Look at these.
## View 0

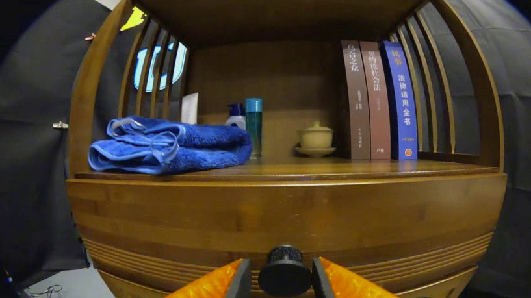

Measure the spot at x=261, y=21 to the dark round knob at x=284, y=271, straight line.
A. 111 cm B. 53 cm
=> B. 53 cm
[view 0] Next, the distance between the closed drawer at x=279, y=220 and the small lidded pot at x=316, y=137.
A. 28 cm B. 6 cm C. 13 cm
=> A. 28 cm
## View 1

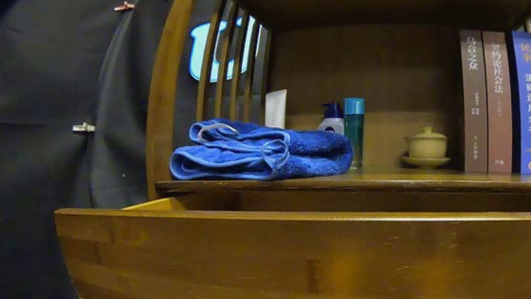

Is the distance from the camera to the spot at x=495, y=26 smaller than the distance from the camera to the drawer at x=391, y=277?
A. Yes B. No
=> B. No
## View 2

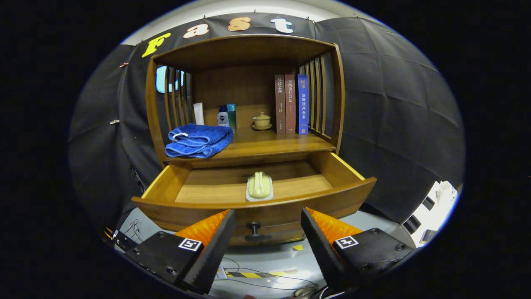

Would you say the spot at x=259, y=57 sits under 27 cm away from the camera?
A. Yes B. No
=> B. No
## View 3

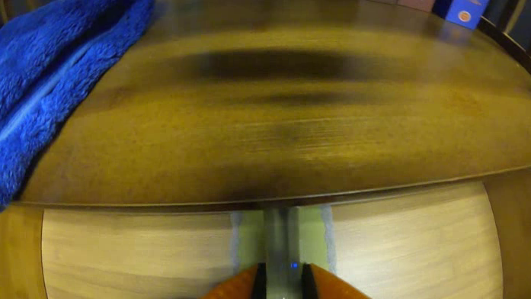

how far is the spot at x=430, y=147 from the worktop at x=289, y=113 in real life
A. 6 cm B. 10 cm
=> A. 6 cm
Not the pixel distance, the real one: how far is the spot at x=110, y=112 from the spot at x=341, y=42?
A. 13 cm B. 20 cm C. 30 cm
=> A. 13 cm
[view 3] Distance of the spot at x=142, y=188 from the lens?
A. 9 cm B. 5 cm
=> A. 9 cm
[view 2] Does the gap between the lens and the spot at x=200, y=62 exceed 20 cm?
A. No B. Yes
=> B. Yes
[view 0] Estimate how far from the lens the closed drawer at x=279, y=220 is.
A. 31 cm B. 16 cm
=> B. 16 cm
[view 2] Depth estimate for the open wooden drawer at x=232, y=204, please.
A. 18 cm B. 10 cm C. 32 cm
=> A. 18 cm
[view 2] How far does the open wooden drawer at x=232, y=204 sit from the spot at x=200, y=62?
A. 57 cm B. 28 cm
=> A. 57 cm
